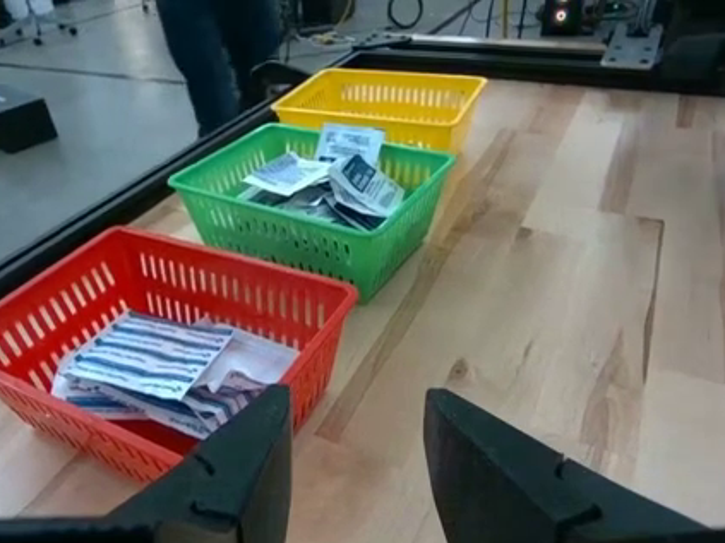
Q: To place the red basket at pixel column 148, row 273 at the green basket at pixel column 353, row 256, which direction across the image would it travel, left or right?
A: Right.
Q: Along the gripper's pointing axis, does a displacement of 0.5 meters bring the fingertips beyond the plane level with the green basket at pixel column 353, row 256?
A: Yes.
